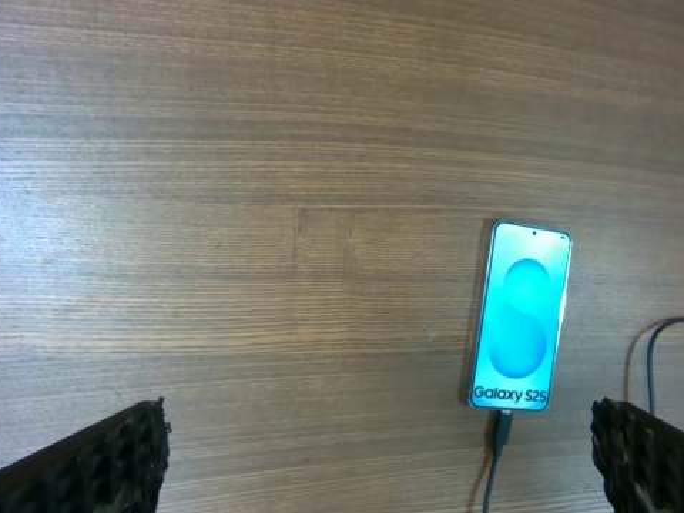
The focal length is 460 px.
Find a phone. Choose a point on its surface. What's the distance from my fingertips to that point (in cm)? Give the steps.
Where the fingertips would meet: pixel (385, 421), depth ≈ 9.5 cm
Phone: pixel (523, 304), depth ≈ 36.5 cm
Ahead = object depth - fingertip depth = 36.5 - 9.5 = 27.0 cm
Right of the fingertips ≈ 10.7 cm
Down from the fingertips ≈ 0.3 cm
Total distance = √(ahead² + right² + down²) = √(27.0² + 10.7² + 0.3²) = 29.0 cm
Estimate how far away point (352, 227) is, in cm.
33.5
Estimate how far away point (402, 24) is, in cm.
34.2
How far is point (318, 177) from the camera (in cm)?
32.8
